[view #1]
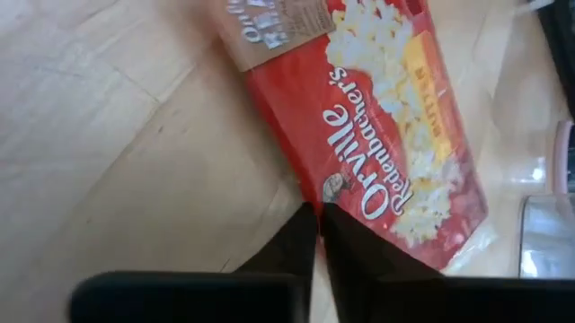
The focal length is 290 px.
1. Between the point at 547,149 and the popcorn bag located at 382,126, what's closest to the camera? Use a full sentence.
Comparing how far the point at 547,149 and the popcorn bag located at 382,126 are from the camera, the nearer is the popcorn bag located at 382,126.
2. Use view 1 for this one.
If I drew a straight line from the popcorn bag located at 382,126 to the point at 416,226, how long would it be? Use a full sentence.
In the real scene, the popcorn bag located at 382,126 and the point at 416,226 are separated by 4.7 centimeters, point to point.
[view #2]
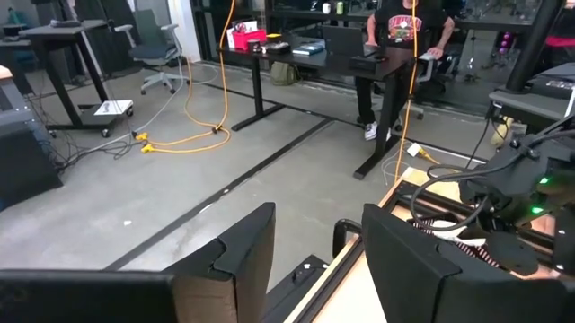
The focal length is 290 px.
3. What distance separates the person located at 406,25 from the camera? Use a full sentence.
The depth at the person located at 406,25 is 252.7 centimeters.
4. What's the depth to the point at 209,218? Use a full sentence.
The distance from the camera to the point at 209,218 is 191.1 centimeters.
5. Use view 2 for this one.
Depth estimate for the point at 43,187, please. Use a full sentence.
The camera is separated from the point at 43,187 by 217.3 centimeters.
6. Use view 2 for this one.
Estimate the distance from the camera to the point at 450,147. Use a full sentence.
The camera is separated from the point at 450,147 by 254.8 centimeters.
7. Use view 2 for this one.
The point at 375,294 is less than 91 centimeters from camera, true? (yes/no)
yes
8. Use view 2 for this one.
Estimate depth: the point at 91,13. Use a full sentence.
The point at 91,13 has a depth from the camera of 288.3 centimeters.
